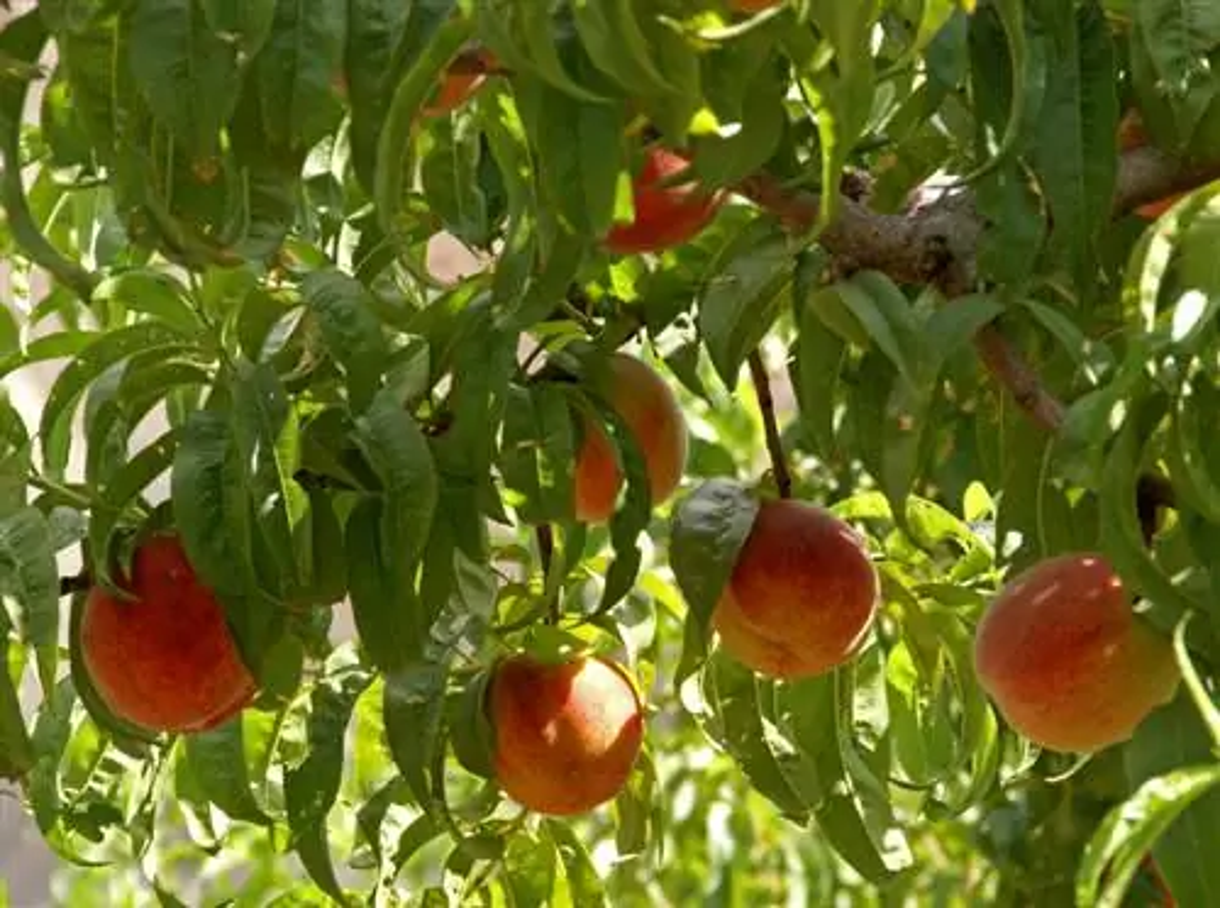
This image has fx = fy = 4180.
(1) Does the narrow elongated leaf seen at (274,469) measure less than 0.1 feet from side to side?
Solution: yes
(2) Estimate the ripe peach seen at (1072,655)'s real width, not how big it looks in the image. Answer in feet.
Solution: around 0.2 feet
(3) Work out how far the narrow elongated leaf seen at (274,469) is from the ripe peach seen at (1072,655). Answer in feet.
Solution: around 1.0 feet
